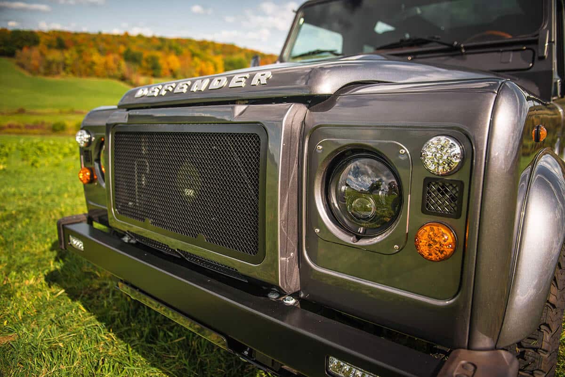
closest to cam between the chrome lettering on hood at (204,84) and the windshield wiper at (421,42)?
the chrome lettering on hood

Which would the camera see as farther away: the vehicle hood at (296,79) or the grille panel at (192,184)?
the grille panel

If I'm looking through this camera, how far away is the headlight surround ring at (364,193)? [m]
1.23 m

